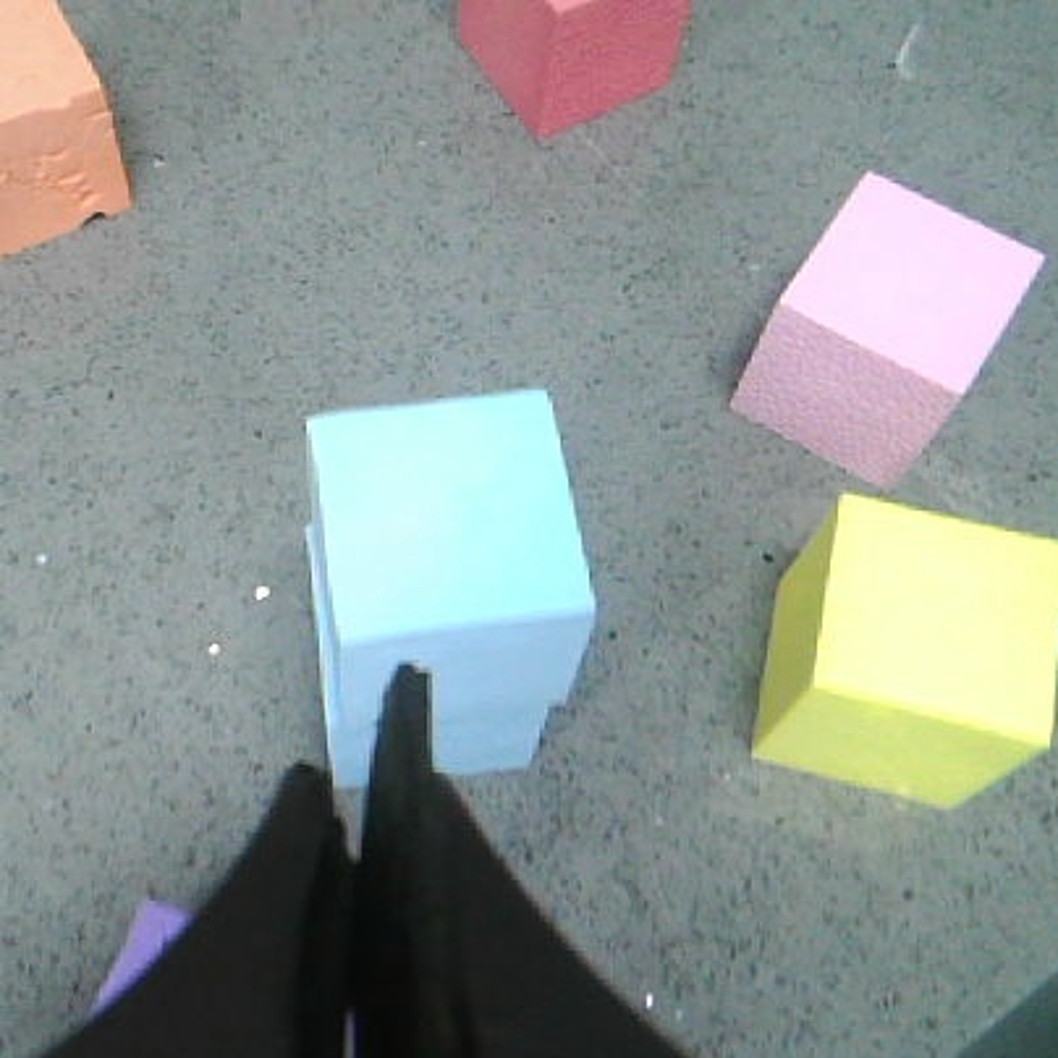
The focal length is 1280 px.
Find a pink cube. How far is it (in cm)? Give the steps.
Pixel: (886, 326)
Edge pixels: (795, 279), (972, 380)
Span in pixels = sqrt((972 - 795)^2 + (380 - 279)^2) = 204 px
Physical span: about 5.9 cm
Distance = focal length * physical span / span in pixels = 1280 * 5.9 / 204 = 37.0 cm
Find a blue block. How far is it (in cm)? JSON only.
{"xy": [443, 535], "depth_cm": 28.5}
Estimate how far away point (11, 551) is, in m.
0.417
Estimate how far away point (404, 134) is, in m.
0.494
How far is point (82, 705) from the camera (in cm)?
39.3
